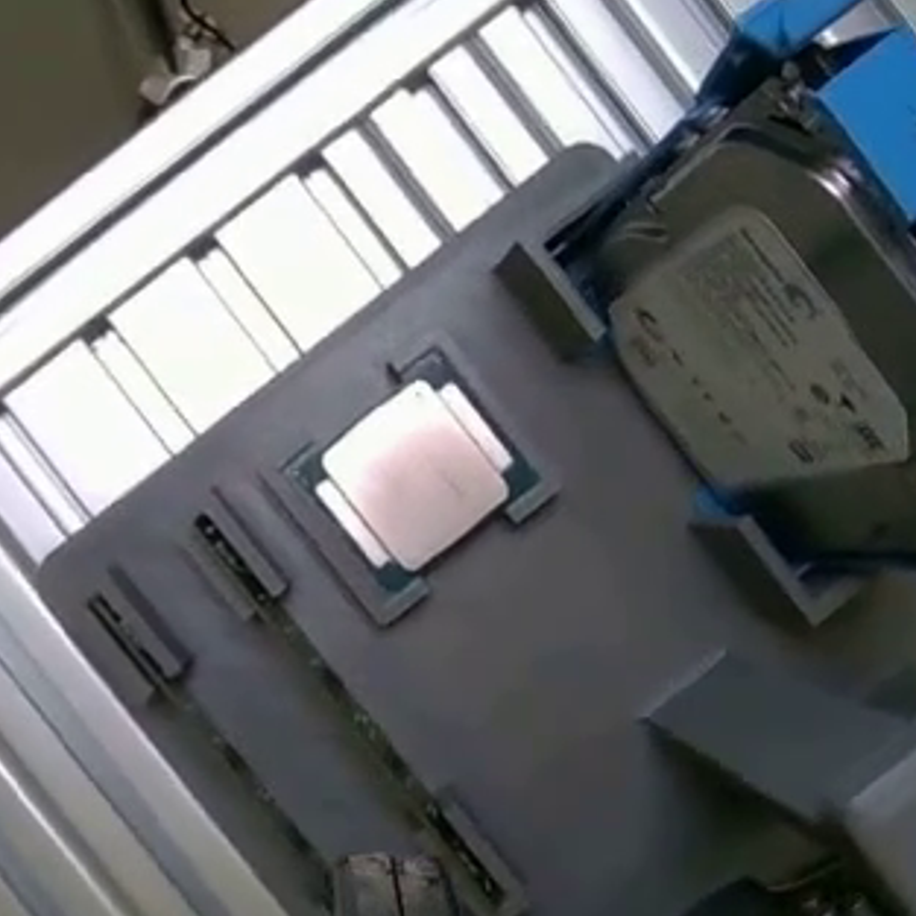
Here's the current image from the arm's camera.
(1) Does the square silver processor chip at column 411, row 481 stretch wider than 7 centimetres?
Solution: No.
